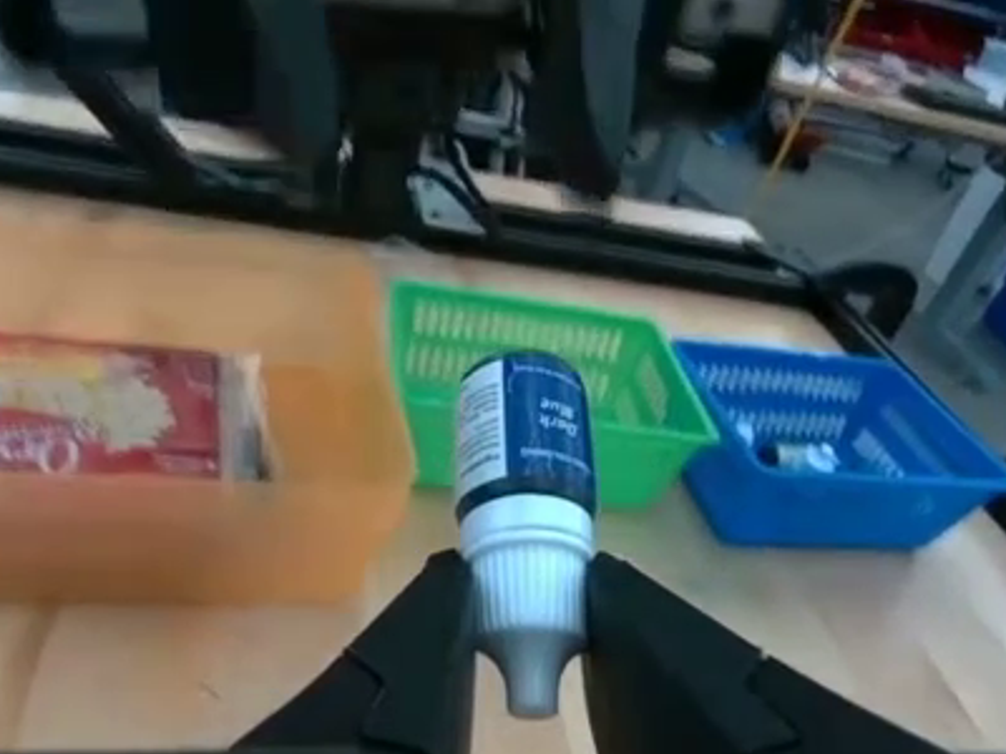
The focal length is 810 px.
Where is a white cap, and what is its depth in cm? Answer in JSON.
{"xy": [526, 531], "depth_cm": 10.0}
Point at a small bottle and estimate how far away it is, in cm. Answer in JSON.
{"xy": [526, 471], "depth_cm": 10.5}
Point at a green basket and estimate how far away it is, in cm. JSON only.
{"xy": [453, 325], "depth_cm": 44.2}
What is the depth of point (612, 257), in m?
0.616
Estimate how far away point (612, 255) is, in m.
0.616
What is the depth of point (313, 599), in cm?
31.5
